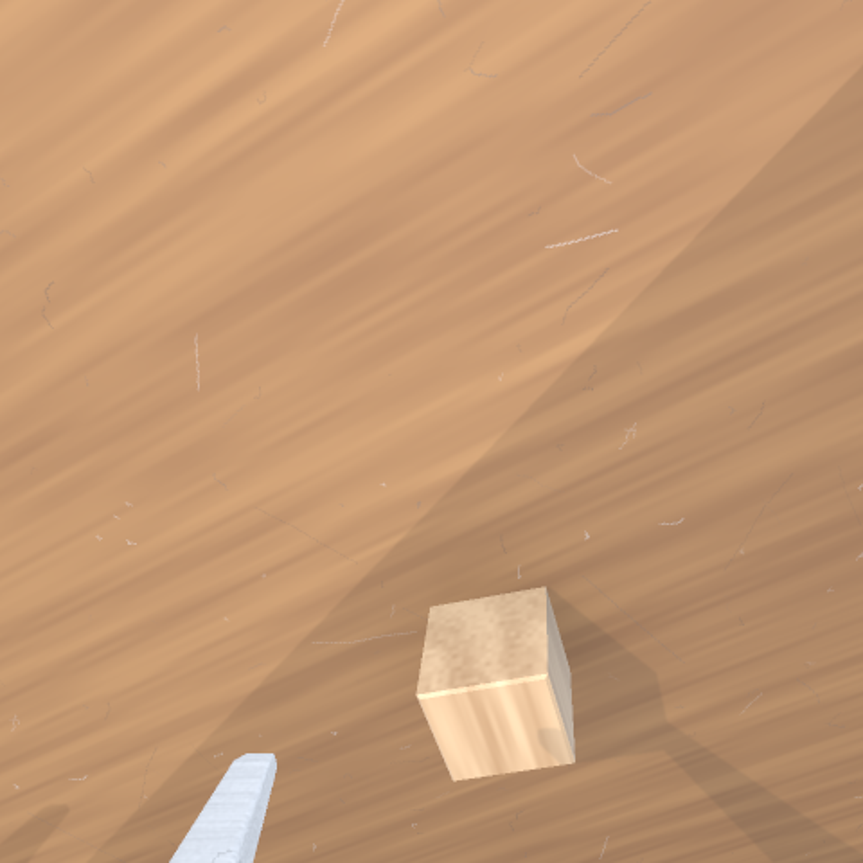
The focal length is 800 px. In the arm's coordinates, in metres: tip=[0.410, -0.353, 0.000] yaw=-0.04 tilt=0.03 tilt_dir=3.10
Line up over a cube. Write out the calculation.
Cube: at (497, 685)
Where the gripper would land: (564, 488)
Gap right in the picture ≈ -0.016 m
Gap up in the picture ≈ -0.034 m
Picture right, in the arm's axes = (cos(yaw), sin(yaw)) = (cos(-0.04), sin(-0.04)) = (0.999, -0.040)
Picture up, in the arm's axes = (-sin(yaw), cos(yaw)) = (0.040, 0.999)
Move = gap right · picture right + gap up · picture up = -0.016 · (0.999, -0.040) + (-0.034) · (0.040, 0.999) = (-0.017, -0.033) m
Goal = tip + move = (0.410, -0.353) + (-0.017, -0.033) = (0.393, -0.386) m
Length of the move = √((-0.017)² + (-0.033)²) = 0.037 m
Lined up before moving (within 0.02 m)? 0.037 ≥ 0.02, so no
